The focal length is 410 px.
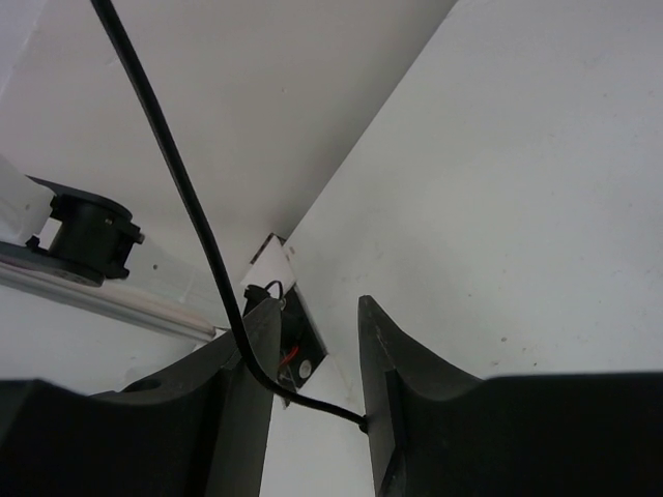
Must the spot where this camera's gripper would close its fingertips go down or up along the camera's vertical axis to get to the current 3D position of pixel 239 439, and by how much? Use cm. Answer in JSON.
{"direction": "down", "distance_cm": 1.9}

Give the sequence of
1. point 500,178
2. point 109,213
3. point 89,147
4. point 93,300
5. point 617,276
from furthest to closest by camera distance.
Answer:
1. point 93,300
2. point 89,147
3. point 500,178
4. point 109,213
5. point 617,276

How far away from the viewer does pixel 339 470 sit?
0.522m

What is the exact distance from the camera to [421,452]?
5.5 cm

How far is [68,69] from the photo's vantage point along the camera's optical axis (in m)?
0.671

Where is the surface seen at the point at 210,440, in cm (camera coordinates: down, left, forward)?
(3.0, 1.9, 6.4)

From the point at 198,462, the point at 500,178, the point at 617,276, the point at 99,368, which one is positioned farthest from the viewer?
the point at 99,368

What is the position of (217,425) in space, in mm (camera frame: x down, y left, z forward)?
(29, 19, 67)

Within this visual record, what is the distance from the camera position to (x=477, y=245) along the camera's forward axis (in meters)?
0.503

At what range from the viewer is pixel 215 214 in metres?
0.894

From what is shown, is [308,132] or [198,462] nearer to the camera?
[198,462]

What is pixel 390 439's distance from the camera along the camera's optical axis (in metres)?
0.064

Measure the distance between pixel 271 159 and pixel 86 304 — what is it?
1.606 feet

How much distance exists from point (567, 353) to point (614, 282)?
78mm

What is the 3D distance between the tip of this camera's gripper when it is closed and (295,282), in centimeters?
65.6

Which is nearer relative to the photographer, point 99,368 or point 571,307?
point 571,307

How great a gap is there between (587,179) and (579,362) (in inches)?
7.58

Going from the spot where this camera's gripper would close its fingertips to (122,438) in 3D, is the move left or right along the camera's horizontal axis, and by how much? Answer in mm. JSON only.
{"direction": "left", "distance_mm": 18}

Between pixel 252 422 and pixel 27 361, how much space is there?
1108mm

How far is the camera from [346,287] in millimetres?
671

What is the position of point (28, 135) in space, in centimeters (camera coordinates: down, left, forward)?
(-20.0, 52.5, 69.6)

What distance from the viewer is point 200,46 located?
0.727m

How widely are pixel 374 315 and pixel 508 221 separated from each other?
1.363 ft

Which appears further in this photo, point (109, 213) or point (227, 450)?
point (109, 213)

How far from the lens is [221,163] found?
0.843 metres

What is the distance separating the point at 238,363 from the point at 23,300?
1.005 m

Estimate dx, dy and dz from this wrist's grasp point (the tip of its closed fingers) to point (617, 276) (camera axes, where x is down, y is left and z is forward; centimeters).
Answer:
(0.4, -26.4, 21.9)
